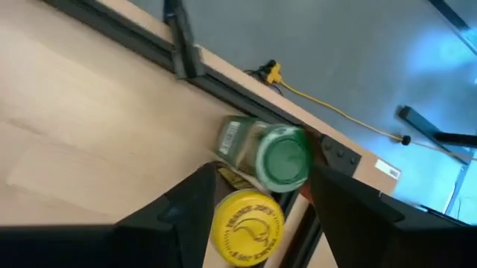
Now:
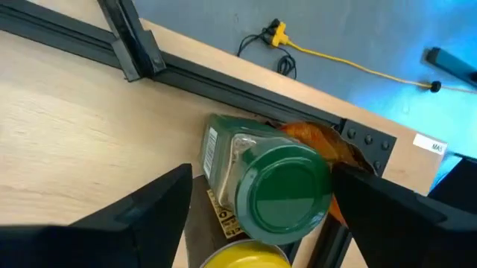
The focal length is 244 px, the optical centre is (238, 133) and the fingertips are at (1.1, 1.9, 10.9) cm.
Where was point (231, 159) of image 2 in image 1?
[250, 136]
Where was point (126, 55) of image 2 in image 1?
[180, 61]
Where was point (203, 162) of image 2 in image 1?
[220, 146]
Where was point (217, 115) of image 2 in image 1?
[235, 115]
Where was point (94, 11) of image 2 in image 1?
[161, 28]
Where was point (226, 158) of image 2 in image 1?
[246, 137]
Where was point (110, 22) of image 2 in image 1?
[175, 38]
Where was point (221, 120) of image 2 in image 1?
[240, 117]
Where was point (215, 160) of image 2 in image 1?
[234, 140]
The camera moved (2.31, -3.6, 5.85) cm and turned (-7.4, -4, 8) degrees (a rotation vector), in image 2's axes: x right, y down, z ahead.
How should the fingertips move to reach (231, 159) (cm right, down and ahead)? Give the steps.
Same point in image 1: (250, 136)
Lens distortion: small
Without the rotation = (250, 136) rotated by (7.4, 4, -8) degrees = (265, 101)
Shift in y = 101 − 159 = -58 px
Pixels from centre = 101 − 133 = -32 px
Depth = (focal length × move down − pixels from centre × move ahead) ÷ shift = (244 × (-3.6) − (-32) × 5.85) ÷ (-58) = (-878.4 − (-187.2)) ÷ (-58) = -691.2 ÷ (-58) = 11.9 cm
Right of the camera = (x − centre x) × depth ÷ focal length = (231 − 238) × 11.9 ÷ 244 = -0.3 cm
Down from the camera = (y − centre y) × depth ÷ focal length = (159 − 133) × 11.9 ÷ 244 = 1.3 cm
Offset = (right, down, depth) − fingertips = (-0.3, 1.3, 11.9) − (1.1, 1.9, 10.9) = (-1.4, -0.6, 1.0) cm
Would closing now pinch that exact spot? maybe
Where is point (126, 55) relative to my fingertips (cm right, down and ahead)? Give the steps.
Same point in image 1: (180, 61)
Lens distortion: small
Without the rotation = (180, 61) rotated by (7.4, 4, -8) degrees = (184, 35)
Shift in x = 184 − 126 = 58 px
Pixels from centre = 184 − 238 = -54 px
Depth = (focal length × move right − pixels from centre × move ahead) ÷ shift = (244 × 2.31 − (-54) × 5.85) ÷ 58 = (563.64 − (-315.9)) ÷ 58 = 879.54 ÷ 58 = 15.2 cm
Right of the camera = (x − centre x) × depth ÷ focal length = (126 − 238) × 15.2 ÷ 244 = -7.0 cm
Down from the camera = (y − centre y) × depth ÷ focal length = (55 − 133) × 15.2 ÷ 244 = -4.9 cm
Offset = (right, down, depth) − fingertips = (-7.0, -4.9, 15.2) − (1.1, 1.9, 10.9) = (-8.1, -6.8, 4.3) cm
Would closing now pinch that exact spot? no
